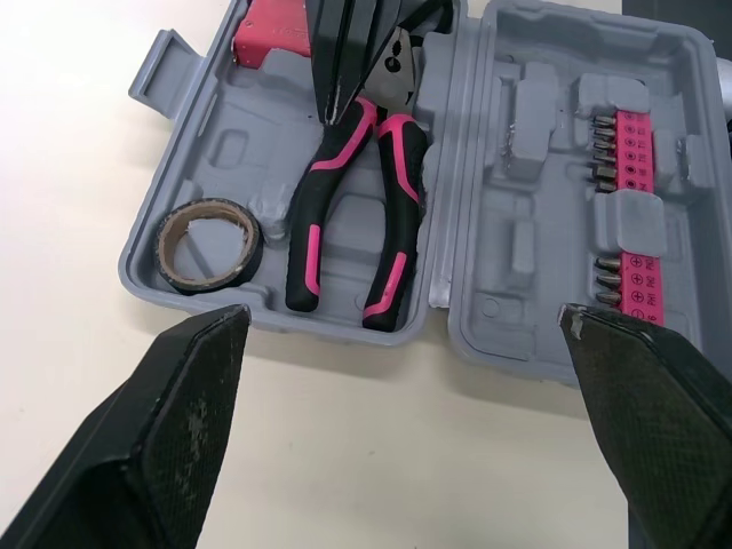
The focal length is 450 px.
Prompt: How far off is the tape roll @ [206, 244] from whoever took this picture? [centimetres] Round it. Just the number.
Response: 18

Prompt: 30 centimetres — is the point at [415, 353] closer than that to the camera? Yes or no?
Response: Yes.

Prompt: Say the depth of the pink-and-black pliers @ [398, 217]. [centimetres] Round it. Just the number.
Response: 18

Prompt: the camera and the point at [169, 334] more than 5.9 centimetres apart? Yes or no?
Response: Yes.

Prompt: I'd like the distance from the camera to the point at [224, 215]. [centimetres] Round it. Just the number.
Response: 19

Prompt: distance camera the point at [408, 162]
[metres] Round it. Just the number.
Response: 0.19

